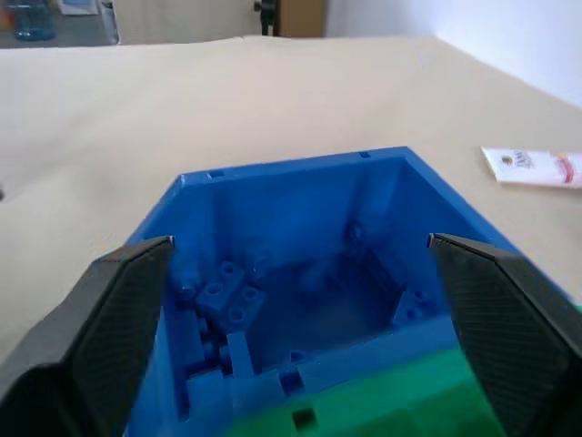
Q: What's the distance between the point at column 299, row 176 and the blue bin at pixel column 299, row 196?
A: About 1.3 cm
Q: Which lies at the greater depth: the point at column 356, row 346 or the point at column 299, row 176?
A: The point at column 299, row 176
Q: How far is the blue bin at pixel column 299, row 196 from where the picture was taken?
A: About 20.3 cm
Q: Relative to the camera, is the point at column 100, row 262 nearer than the point at column 432, row 218? Write 1 for yes and 0 for no.
A: 1
Q: What distance is the point at column 476, row 170 from the camera at?
A: About 35.0 cm
Q: How distant is the point at column 476, row 170 from the point at column 373, row 407?
A: About 30.6 cm
Q: How far do you reckon the point at column 432, row 218 is from the point at column 356, row 346?
A: About 10.1 cm
Q: Quick one: depth of the point at column 167, row 198?
A: About 17.8 cm
